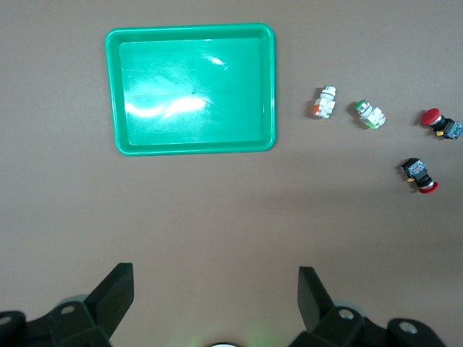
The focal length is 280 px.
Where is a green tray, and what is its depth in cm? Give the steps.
Location: (194, 87)
Endpoints: (110, 93), (275, 86)
Apparent size = sqrt((275 - 110)^2 + (93 - 86)^2) = 165 px
Real size: about 34.0 cm
Distance from the camera = focal length * real size / apparent size = 280 * 34.0 / 165 = 57.7 cm
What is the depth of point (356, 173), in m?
0.633
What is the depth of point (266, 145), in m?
0.596
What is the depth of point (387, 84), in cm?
60.0
